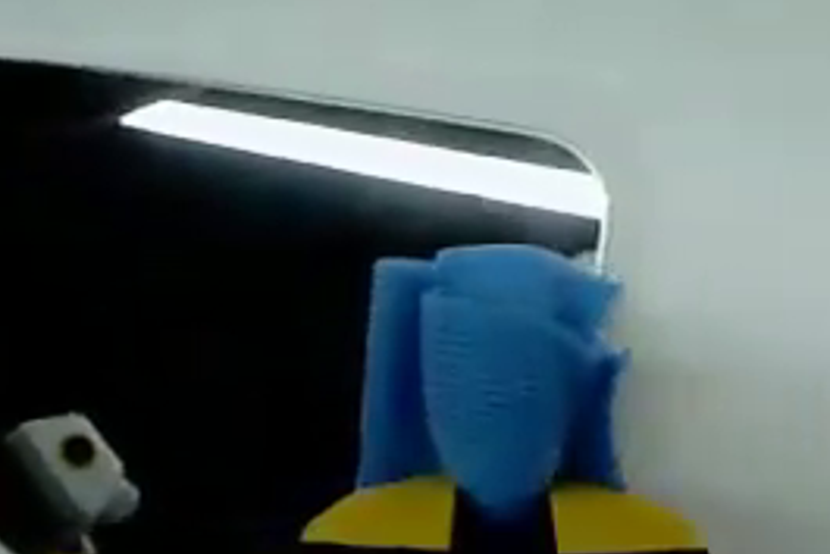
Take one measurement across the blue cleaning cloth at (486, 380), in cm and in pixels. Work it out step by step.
Actual size ≈ 4.3 cm
Edge pixels: (367, 378), (614, 384)
Apparent size = √((614 − 367)² + (384 − 378)²) = 247 px
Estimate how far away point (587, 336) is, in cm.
10.7
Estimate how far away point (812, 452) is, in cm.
12.0
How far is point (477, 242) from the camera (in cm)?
13.7
